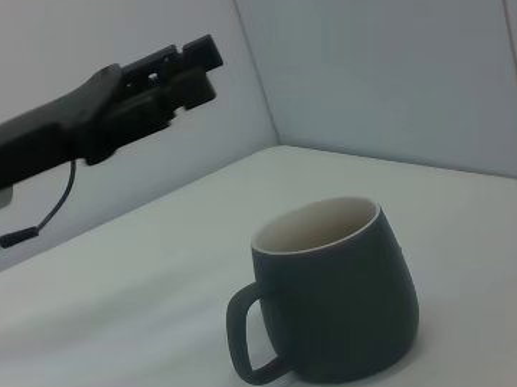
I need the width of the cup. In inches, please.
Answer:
roughly 4.3 in
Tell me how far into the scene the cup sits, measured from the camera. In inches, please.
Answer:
roughly 19.0 in
